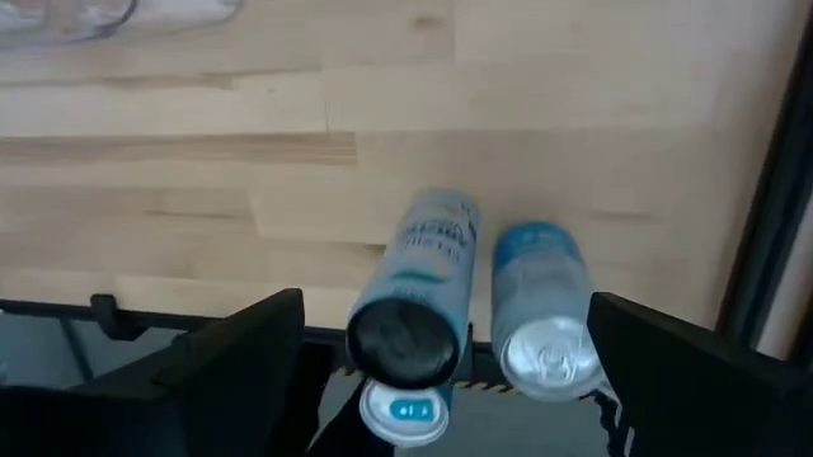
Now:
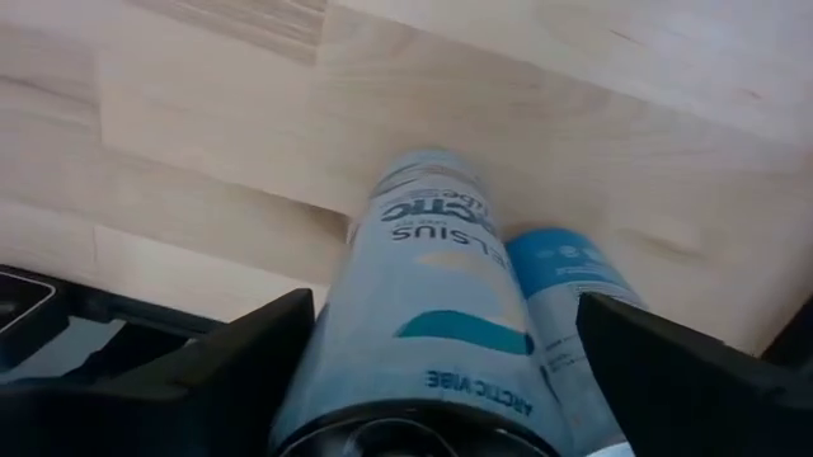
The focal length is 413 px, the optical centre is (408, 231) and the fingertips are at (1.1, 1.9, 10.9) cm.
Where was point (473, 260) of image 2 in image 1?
[429, 256]
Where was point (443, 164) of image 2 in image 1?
[439, 202]
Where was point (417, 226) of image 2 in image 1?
[408, 239]
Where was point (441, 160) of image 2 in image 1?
[436, 199]
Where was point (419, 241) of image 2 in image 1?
[407, 246]
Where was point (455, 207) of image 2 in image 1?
[432, 227]
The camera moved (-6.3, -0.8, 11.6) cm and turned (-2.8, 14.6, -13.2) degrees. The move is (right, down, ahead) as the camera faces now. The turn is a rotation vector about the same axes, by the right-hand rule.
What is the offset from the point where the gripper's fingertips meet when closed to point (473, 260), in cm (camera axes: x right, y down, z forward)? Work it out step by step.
Same point in image 1: (429, 256)
Lens distortion: small
Without the rotation = (429, 256) rotated by (2.8, -14.6, 13.2) degrees = (319, 228)
Shift in x = 319 - 473 = -154 px
Pixels from centre = 319 - 408 = -89 px
Depth = (focal length * move right - pixels from centre * move ahead) / shift = (413 * (-6.3) - (-89) * 11.6) / (-154) = (-2601.9 - (-1032.4)) / (-154) = -1569.5 / (-154) = 10.2 cm
Right of the camera = (x - centre x) * depth / focal length = (473 - 408) * 10.2 / 413 = 1.6 cm
Down from the camera = (y - centre y) * depth / focal length = (260 - 231) * 10.2 / 413 = 0.7 cm
Offset = (right, down, depth) - fingertips = (1.6, 0.7, 10.2) - (1.1, 1.9, 10.9) = (0.5, -1.2, -0.7) cm
Would closing now pinch that exact spot? maybe
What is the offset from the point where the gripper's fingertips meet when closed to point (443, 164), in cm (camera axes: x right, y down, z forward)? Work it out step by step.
Same point in image 1: (439, 202)
Lens distortion: small
Without the rotation = (439, 202) rotated by (2.8, -14.6, 13.2) degrees = (342, 177)
Shift in x = 342 - 443 = -101 px
Pixels from centre = 342 - 408 = -66 px
Depth = (focal length * move right - pixels from centre * move ahead) / shift = (413 * (-6.3) - (-66) * 11.6) / (-101) = (-2601.9 - (-765.6)) / (-101) = -1836.3 / (-101) = 18.2 cm
Right of the camera = (x - centre x) * depth / focal length = (443 - 408) * 18.2 / 413 = 1.5 cm
Down from the camera = (y - centre y) * depth / focal length = (164 - 231) * 18.2 / 413 = -3.0 cm
Offset = (right, down, depth) - fingertips = (1.5, -3.0, 18.2) - (1.1, 1.9, 10.9) = (0.4, -4.9, 7.3) cm
Would closing now pinch that exact spot? no
